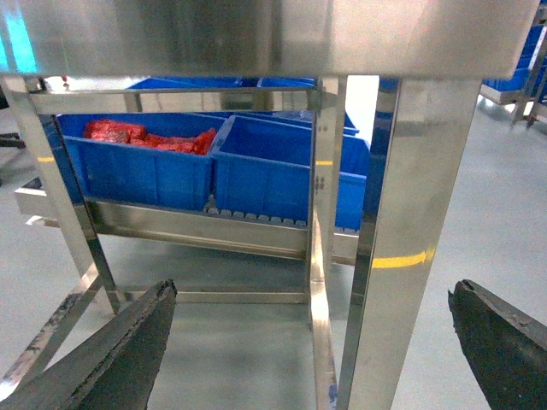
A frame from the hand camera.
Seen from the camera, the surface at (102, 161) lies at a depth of 34.3 in.
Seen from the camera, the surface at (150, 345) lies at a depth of 3.5 in.
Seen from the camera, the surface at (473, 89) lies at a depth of 5.9 in.
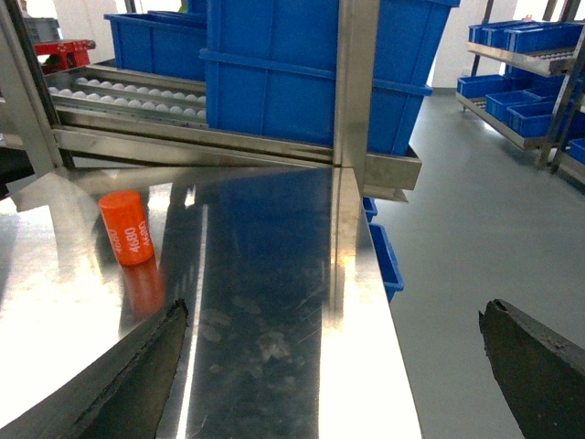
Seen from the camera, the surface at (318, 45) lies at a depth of 28.2 in.
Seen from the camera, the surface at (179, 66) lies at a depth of 46.3 in.
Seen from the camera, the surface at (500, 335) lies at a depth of 3.5 in.
